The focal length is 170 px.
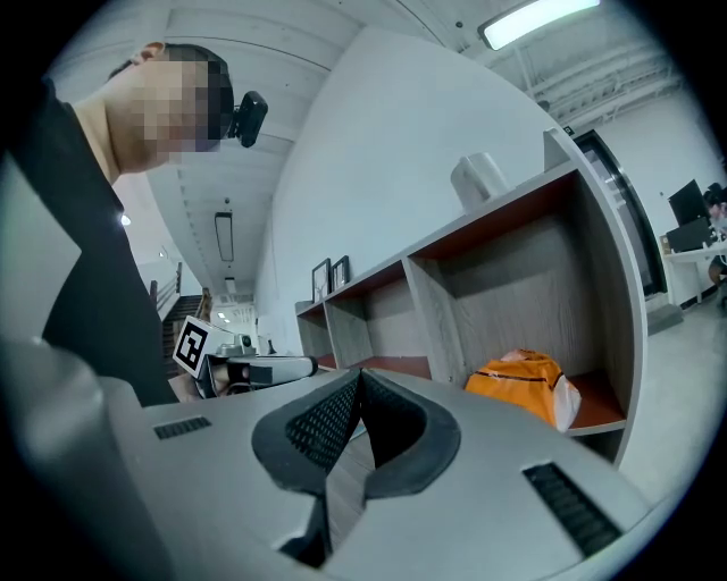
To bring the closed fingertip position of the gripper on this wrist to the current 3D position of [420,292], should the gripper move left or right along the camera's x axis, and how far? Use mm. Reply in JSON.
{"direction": "right", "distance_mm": 95}

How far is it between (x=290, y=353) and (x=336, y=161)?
1463mm

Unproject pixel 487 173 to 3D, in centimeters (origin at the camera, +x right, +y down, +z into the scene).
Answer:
(16.4, -15.4, 17.2)

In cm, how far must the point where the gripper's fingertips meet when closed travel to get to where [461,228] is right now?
20.3

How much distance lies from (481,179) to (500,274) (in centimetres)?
16.6

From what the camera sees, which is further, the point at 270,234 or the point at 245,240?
the point at 245,240

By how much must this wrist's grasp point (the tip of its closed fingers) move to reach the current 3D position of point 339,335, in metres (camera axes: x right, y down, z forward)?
(-0.066, 0.084, 0.381)

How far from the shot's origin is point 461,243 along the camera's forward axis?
24.9 cm

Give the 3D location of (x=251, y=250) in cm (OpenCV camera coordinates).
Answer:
(-206.7, -70.5, 278.9)

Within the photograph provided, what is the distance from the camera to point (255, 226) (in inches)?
88.85

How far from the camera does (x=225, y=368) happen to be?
0.165 metres

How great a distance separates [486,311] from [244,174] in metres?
2.265

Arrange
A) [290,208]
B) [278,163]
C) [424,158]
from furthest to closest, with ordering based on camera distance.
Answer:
[278,163]
[290,208]
[424,158]

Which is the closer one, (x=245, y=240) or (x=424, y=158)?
(x=424, y=158)

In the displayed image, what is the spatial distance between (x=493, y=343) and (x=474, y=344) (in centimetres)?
3.8

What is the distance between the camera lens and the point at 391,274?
353 millimetres

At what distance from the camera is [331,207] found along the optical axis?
71.3cm

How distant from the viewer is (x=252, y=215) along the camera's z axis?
202.4 centimetres

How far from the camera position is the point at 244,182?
150.4cm

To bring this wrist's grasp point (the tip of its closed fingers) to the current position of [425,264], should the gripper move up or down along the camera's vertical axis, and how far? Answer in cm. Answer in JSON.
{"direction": "up", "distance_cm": 9.4}

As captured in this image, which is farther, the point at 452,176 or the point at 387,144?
the point at 387,144

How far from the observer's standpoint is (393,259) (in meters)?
0.283

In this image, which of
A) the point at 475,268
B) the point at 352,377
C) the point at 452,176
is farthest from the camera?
the point at 475,268

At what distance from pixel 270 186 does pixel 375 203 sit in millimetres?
1900

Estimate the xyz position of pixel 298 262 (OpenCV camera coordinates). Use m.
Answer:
(-0.430, -0.169, 1.074)

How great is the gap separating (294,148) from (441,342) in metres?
1.787

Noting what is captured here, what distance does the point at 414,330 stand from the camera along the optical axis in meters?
0.413
